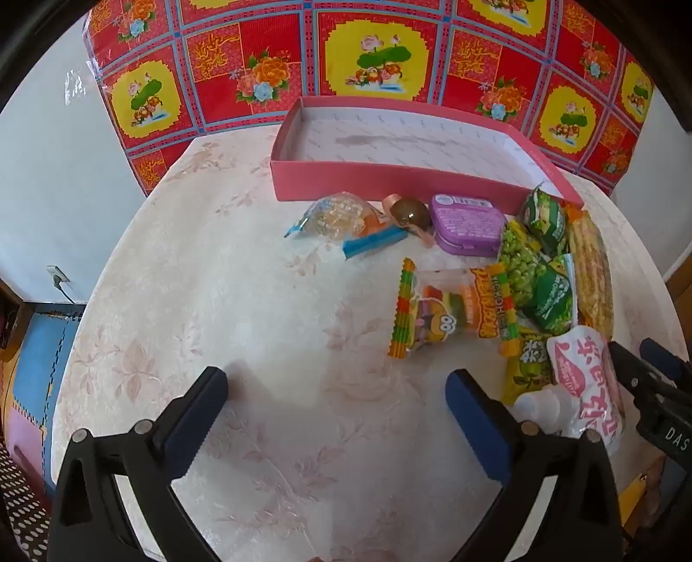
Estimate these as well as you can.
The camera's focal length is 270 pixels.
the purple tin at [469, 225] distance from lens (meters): 0.145
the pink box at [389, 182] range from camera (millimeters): 164
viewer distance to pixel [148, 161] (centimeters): 28.5
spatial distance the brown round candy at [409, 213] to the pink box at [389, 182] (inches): 1.2
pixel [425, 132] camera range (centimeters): 25.4
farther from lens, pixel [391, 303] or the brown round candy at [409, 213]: brown round candy at [409, 213]
